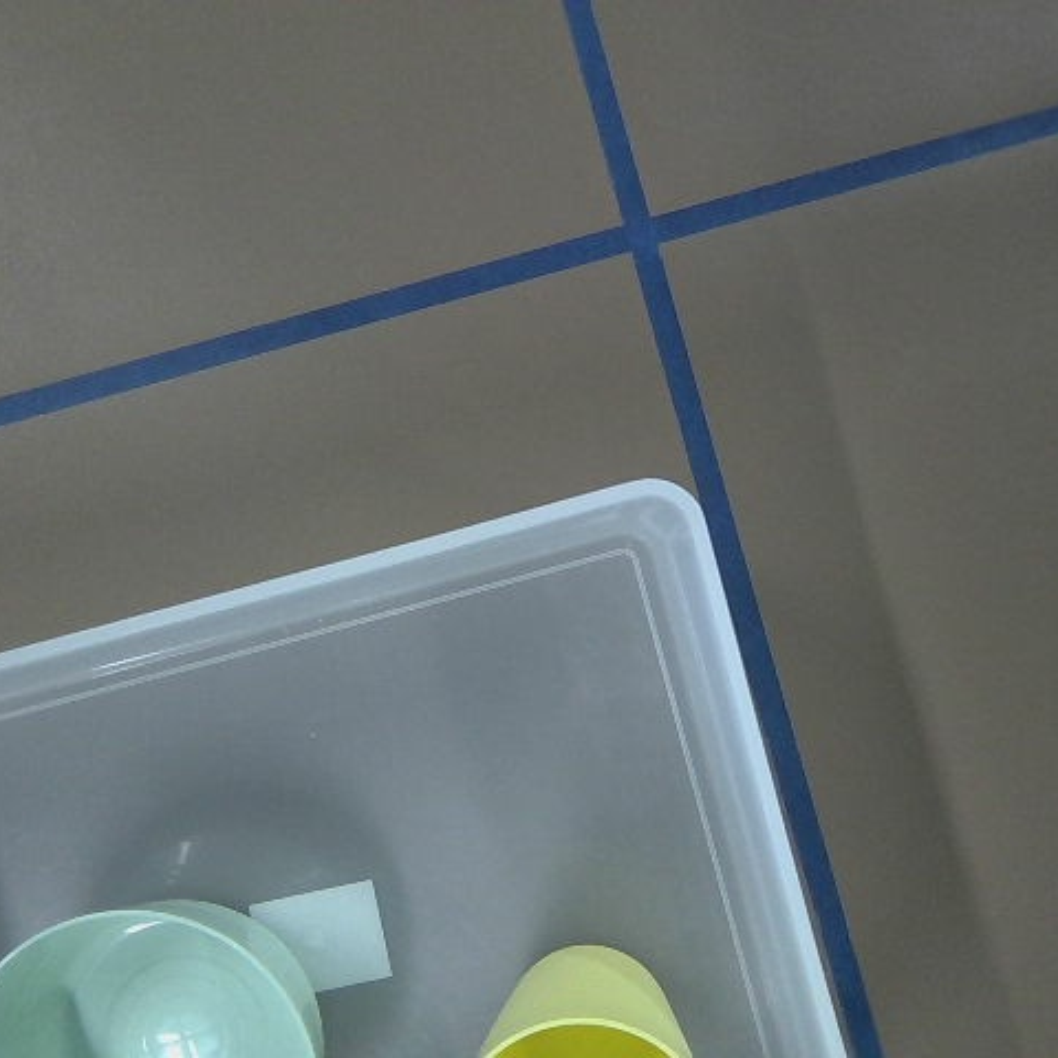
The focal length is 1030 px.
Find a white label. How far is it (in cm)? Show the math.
Location: (318, 933)
Endpoints: (311, 891), (332, 990)
Span in pixels = √((332 − 311)² + (990 − 891)²) = 101 px
Physical span ≈ 3.6 cm
Distance = focal length × physical span ÷ span in pixels = 1030 × 3.6 ÷ 101 = 36.7 cm
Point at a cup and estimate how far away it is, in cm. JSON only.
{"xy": [587, 1012], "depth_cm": 28.4}
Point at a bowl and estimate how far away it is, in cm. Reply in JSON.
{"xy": [135, 1003], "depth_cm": 36.1}
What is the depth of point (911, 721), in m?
0.36
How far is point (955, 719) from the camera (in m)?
0.36
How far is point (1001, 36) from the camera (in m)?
0.37
